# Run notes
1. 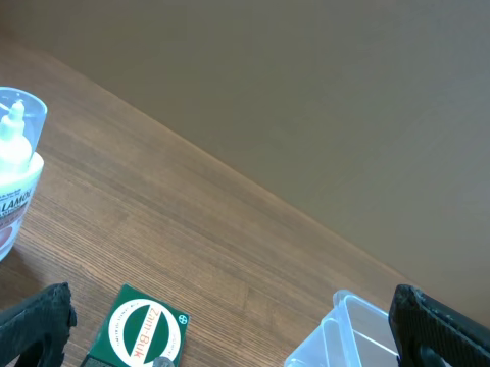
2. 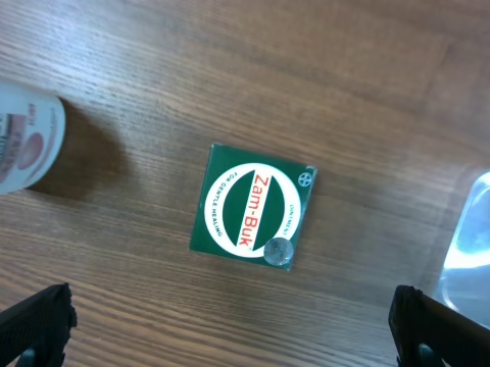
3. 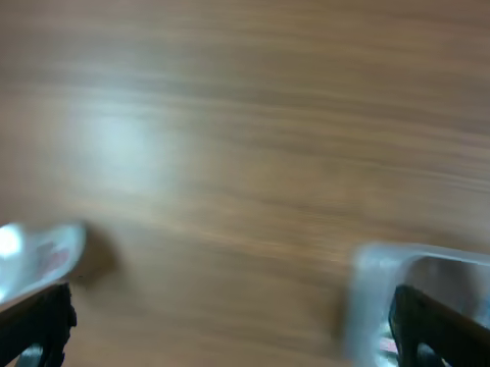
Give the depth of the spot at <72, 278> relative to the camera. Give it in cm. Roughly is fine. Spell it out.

Thirty-two centimetres.

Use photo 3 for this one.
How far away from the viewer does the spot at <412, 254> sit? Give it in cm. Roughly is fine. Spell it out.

Thirty-one centimetres.

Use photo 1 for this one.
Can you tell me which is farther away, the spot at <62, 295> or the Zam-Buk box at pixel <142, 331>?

The Zam-Buk box at pixel <142, 331>.

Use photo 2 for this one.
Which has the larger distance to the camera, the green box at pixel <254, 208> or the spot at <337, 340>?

The spot at <337, 340>.

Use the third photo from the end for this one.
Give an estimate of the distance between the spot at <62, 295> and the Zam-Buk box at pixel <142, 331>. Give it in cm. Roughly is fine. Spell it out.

Seventeen centimetres.

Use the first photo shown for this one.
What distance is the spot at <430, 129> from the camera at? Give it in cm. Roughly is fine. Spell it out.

Fifty-six centimetres.

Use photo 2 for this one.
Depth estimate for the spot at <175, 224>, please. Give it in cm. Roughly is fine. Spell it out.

Twenty-one centimetres.

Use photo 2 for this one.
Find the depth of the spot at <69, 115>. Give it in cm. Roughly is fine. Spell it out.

Twenty centimetres.

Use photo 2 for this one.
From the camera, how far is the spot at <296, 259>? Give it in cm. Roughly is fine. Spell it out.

Twenty-two centimetres.

